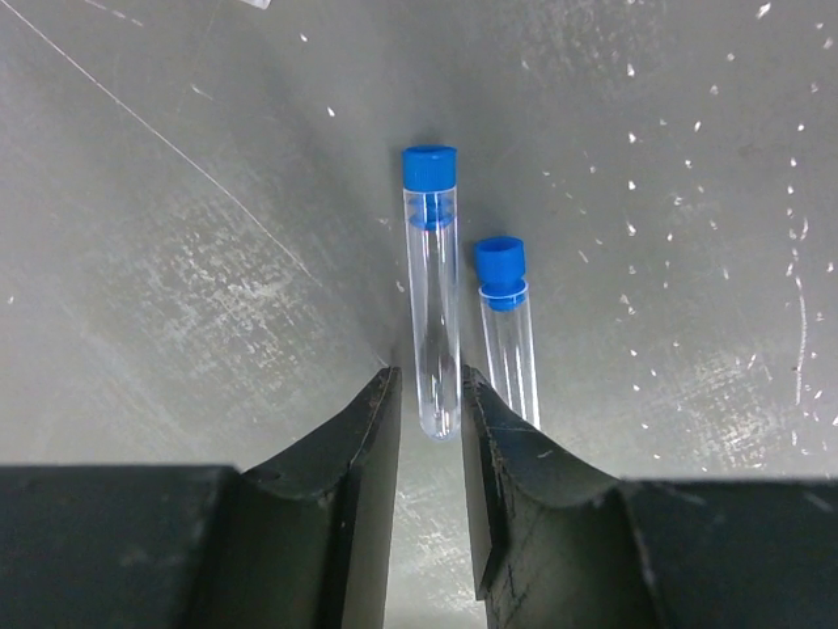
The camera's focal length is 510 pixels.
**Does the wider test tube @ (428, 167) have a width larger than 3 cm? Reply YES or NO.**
NO.

